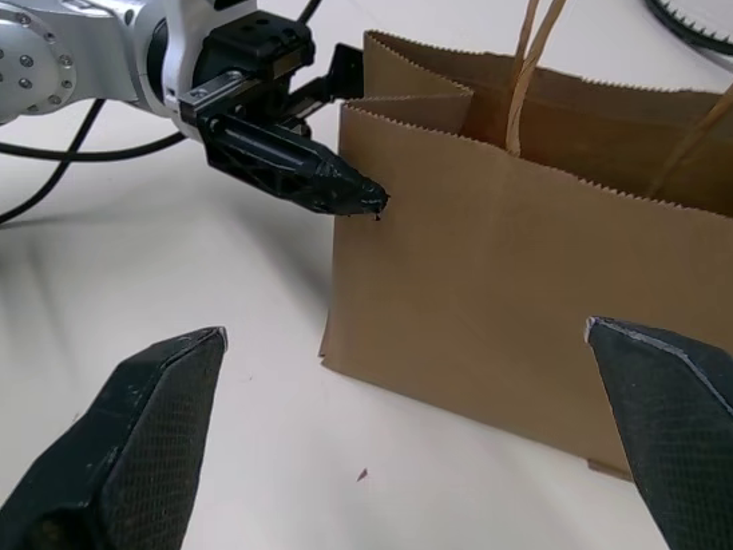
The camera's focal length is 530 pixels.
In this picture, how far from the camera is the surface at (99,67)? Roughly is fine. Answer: 10 in
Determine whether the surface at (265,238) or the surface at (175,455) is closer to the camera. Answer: the surface at (175,455)
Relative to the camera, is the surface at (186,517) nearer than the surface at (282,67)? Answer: yep
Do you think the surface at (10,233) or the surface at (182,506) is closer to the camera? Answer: the surface at (182,506)
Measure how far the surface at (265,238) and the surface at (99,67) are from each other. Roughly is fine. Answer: 5 in
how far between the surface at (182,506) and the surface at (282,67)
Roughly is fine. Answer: 8 in
